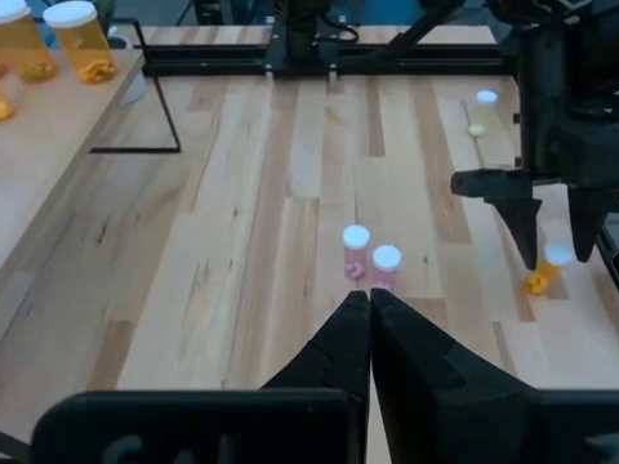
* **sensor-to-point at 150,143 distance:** 616 mm
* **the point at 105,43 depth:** 415 mm
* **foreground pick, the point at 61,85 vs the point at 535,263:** the point at 535,263
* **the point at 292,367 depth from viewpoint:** 66 mm
